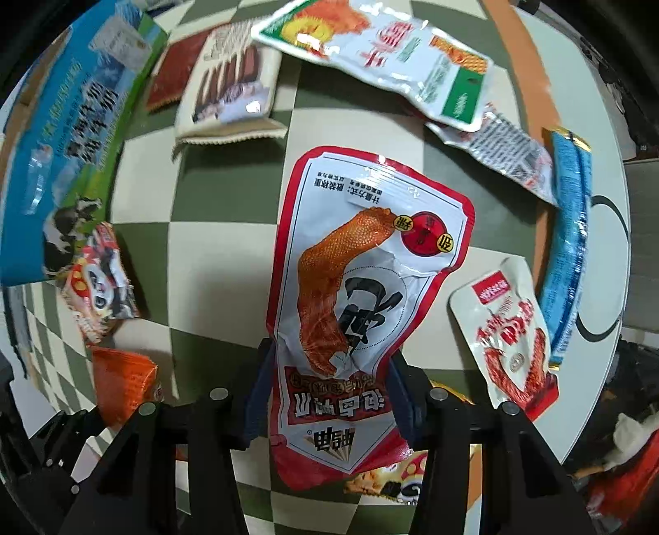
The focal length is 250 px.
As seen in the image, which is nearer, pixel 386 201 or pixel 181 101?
pixel 386 201

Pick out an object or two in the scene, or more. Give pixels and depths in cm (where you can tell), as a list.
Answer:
- duck-foot pouch (362, 288): 9.3 cm
- blue milk carton box (70, 136)
- checkered cloth (214, 255): 14.1 cm

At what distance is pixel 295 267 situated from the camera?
0.098 meters

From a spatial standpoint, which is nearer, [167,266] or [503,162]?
[503,162]

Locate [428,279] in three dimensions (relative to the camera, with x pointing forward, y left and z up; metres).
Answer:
(0.094, -0.040, 0.000)

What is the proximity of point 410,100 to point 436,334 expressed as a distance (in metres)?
0.134

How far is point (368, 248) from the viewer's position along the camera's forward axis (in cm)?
9.0

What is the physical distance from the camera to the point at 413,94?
109mm

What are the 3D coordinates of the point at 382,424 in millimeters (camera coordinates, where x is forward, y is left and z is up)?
(108, -27, -71)

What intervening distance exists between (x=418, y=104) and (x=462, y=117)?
0.085ft

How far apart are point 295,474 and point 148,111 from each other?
276mm

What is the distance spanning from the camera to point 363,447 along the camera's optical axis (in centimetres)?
10.8

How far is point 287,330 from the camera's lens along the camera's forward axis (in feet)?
0.338

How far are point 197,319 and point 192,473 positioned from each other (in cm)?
12.0

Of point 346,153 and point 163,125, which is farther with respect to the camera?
point 163,125

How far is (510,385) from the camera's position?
12.6cm

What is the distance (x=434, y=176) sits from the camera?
121 millimetres

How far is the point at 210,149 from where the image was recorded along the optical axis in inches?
5.27
